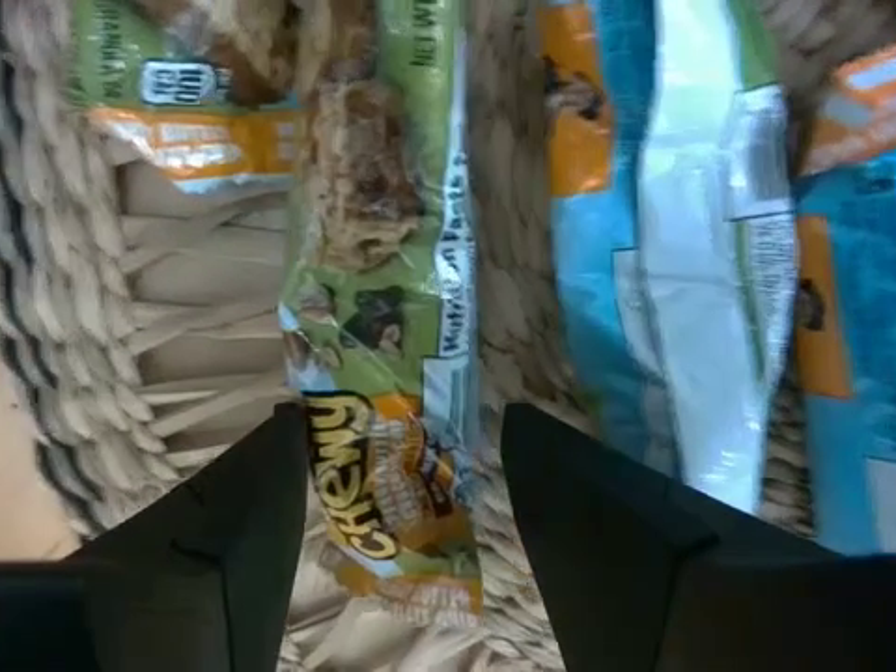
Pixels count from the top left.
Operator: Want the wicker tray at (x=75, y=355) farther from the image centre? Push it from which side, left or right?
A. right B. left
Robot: A. right
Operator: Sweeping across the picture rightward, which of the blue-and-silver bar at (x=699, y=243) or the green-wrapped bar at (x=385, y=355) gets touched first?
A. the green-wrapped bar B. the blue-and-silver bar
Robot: A. the green-wrapped bar
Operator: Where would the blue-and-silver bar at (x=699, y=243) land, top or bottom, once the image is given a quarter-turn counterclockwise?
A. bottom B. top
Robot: B. top
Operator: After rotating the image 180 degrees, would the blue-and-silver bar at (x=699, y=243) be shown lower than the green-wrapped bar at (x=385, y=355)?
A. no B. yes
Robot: B. yes
